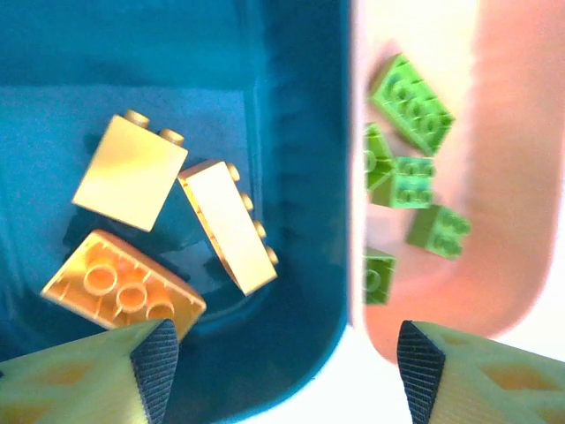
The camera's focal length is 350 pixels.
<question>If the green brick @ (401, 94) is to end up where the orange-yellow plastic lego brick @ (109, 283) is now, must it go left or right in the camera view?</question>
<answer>Left</answer>
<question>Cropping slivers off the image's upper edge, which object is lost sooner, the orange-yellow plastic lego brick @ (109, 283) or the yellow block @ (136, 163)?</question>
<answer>The yellow block</answer>
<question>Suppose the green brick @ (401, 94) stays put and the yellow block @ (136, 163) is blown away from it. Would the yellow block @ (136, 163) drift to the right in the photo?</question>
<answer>No</answer>
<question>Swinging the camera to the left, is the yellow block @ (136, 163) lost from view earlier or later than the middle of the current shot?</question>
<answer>Later</answer>
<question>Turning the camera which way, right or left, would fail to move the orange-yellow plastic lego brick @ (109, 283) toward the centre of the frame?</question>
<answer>Right</answer>
